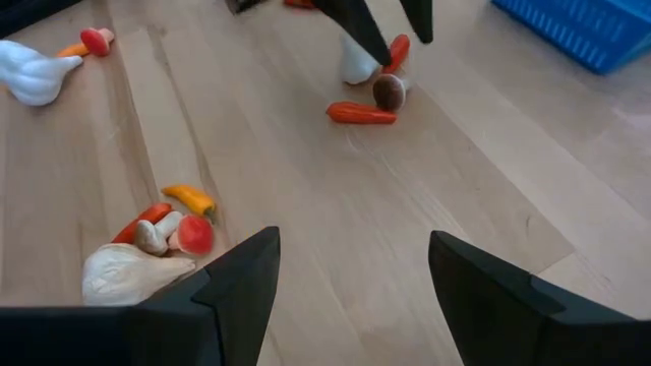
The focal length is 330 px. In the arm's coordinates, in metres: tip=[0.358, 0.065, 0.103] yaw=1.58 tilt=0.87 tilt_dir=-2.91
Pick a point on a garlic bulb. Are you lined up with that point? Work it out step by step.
Garlic bulb: at (125, 273)
Where the gripper would land if lowered vertically: (387, 294)
Offset right in the picture ≈ -0.158 m
Offset up in the picture ≈ 0.009 m
Picture right, in the arm's axes = (cos(yaw), sin(yaw)) = (cos(1.58), sin(1.58)) = (-0.009, 1.000)
Picture up, in the arm's axes = (-sin(yaw), cos(yaw)) = (-1.000, -0.009)
Move = offset right × picture right + offset up × picture up = -0.158 × (-0.009, 1.000) + 0.009 × (-1.000, -0.009) = (-0.008, -0.158) m
Goal = tip + move = (0.358, 0.065) + (-0.008, -0.158) = (0.350, -0.093) m
Length of the move = √((-0.008)² + (-0.158)²) = 0.158 m
Lined up (within 0.02 m)? 0.158 ≥ 0.02, so no
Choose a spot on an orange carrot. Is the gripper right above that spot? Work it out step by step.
Orange carrot: at (347, 112)
Where the gripper would land if lowered vertically: (387, 294)
Offset right in the picture ≈ -0.020 m
Offset up in the picture ≈ 0.137 m
Picture right, in the arm's axes = (cos(yaw), sin(yaw)) = (cos(1.58), sin(1.58)) = (-0.009, 1.000)
Picture up, in the arm's axes = (-sin(yaw), cos(yaw)) = (-1.000, -0.009)
Move = offset right × picture right + offset up × picture up = -0.020 × (-0.009, 1.000) + 0.137 × (-1.000, -0.009) = (-0.137, -0.021) m
Goal = tip + move = (0.358, 0.065) + (-0.137, -0.021) = (0.221, 0.044) m
Length of the move = √((-0.137)² + (-0.021)²) = 0.139 m
Lined up (within 0.02 m)? 0.139 ≥ 0.02, so no
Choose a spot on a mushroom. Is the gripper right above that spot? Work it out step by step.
Mushroom: at (96, 39)
Where the gripper would land if lowered vertically: (387, 294)
Offset right in the picture ≈ -0.297 m
Offset up in the picture ≈ 0.278 m
Picture right, in the arm's axes = (cos(yaw), sin(yaw)) = (cos(1.58), sin(1.58)) = (-0.009, 1.000)
Picture up, in the arm's axes = (-sin(yaw), cos(yaw)) = (-1.000, -0.009)
Move = offset right × picture right + offset up × picture up = -0.297 × (-0.009, 1.000) + 0.278 × (-1.000, -0.009) = (-0.275, -0.300) m
Goal = tip + move = (0.358, 0.065) + (-0.275, -0.300) = (0.083, -0.235) m
Length of the move = √((-0.275)² + (-0.300)²) = 0.407 m
Lined up (within 0.02 m)? 0.407 ≥ 0.02, so no
